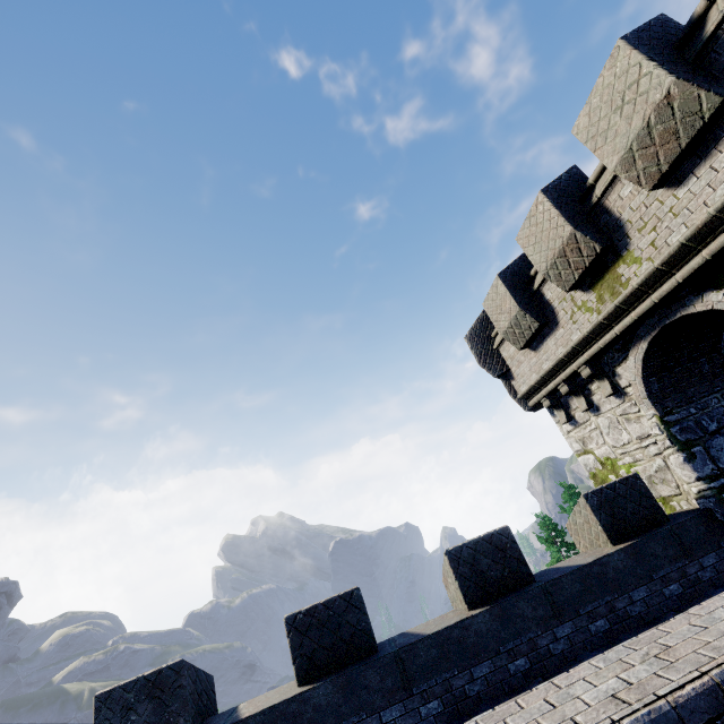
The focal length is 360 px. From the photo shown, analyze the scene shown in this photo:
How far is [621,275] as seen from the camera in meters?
6.86

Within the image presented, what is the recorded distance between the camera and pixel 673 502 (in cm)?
773

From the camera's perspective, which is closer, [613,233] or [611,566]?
[611,566]

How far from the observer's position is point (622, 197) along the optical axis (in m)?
6.41

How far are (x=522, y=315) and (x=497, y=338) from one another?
235 cm

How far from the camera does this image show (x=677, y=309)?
254 inches

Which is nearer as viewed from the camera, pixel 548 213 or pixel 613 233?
pixel 613 233

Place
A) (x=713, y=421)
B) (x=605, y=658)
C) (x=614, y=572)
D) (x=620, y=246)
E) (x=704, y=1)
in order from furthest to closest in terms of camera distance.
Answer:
(x=713, y=421) → (x=620, y=246) → (x=614, y=572) → (x=704, y=1) → (x=605, y=658)

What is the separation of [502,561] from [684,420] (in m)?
4.77

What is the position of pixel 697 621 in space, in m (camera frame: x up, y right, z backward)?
(-2.30, 2.97, -3.20)

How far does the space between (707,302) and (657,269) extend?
908 mm

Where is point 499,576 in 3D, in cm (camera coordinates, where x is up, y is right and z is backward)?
(-382, 245, -645)

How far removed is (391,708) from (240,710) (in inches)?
94.4

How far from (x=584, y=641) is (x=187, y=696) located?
20.8 feet

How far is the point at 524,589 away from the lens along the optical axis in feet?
20.4

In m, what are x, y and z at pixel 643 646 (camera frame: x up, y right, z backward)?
(-2.47, 2.44, -3.15)

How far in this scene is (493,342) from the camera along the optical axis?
11.8m

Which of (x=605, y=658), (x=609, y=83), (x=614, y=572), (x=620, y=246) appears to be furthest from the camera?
(x=620, y=246)

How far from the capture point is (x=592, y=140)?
20.1ft

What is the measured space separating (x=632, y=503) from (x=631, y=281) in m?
4.29

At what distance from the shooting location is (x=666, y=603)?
6070mm

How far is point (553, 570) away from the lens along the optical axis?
6.69 meters

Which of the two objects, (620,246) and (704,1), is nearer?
(704,1)
